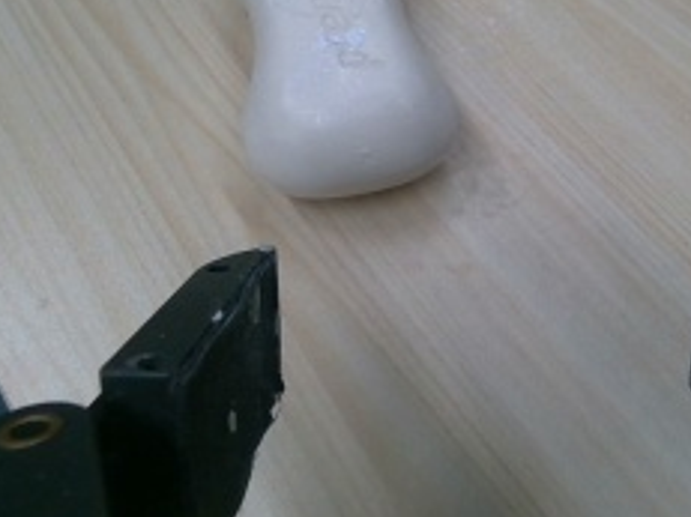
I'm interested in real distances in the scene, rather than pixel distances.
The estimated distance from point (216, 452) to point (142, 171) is 0.121 metres.
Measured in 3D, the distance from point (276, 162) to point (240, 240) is 0.028 metres.
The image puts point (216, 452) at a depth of 0.077 metres.
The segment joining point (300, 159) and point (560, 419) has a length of 0.085 metres.
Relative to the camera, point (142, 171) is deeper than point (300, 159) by 0.031 metres.
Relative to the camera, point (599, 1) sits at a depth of 0.191 metres.
